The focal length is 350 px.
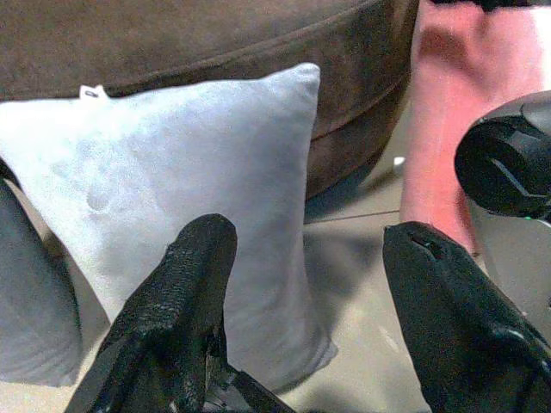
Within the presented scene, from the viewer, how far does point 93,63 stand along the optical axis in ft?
0.960

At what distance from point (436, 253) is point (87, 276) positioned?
307mm

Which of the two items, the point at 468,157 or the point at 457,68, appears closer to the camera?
the point at 468,157

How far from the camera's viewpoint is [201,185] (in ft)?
0.831

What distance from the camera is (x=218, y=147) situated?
25.0 cm

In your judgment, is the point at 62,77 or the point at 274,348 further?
the point at 274,348

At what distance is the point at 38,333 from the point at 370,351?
1.452ft

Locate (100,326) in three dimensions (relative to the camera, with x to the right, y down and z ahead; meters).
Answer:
(-0.272, 0.186, 0.539)

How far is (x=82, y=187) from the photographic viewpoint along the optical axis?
258mm

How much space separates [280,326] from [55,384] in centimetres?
36.9

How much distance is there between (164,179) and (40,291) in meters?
0.300

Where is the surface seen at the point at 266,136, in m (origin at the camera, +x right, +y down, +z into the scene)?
(-0.008, -0.051, 0.260)

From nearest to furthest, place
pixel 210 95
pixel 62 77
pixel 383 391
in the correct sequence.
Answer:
pixel 210 95 < pixel 62 77 < pixel 383 391

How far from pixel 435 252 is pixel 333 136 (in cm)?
42.5

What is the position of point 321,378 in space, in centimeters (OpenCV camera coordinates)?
(6.2, 24.4, 49.6)

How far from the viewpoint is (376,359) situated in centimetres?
49.8

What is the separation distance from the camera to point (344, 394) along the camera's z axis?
1.575ft

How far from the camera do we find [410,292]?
8.4 cm

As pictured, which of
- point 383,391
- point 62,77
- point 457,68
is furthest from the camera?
point 383,391

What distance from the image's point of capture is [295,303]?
0.364m

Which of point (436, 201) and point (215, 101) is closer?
point (215, 101)

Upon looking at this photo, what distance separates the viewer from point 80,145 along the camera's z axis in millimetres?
249

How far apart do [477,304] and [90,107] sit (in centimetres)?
26.5
